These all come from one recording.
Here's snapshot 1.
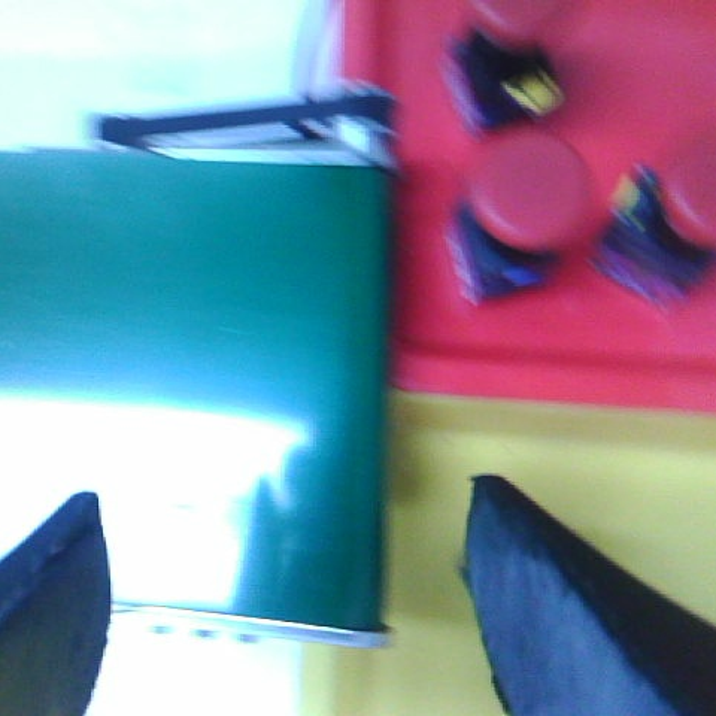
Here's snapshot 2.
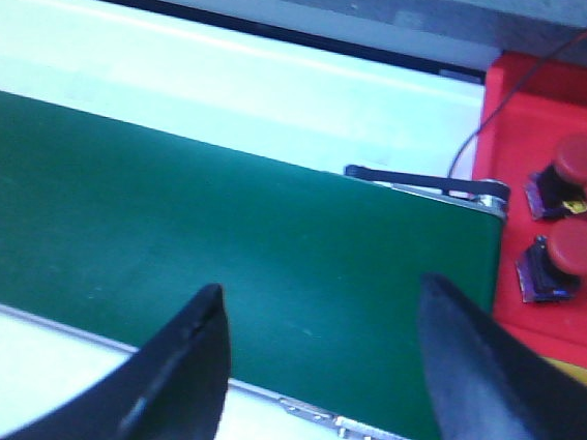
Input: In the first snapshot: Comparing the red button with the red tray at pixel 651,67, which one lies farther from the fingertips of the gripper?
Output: The red tray
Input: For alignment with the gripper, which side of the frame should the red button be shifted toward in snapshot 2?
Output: Left
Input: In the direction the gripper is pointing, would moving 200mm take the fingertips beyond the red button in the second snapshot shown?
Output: Nope
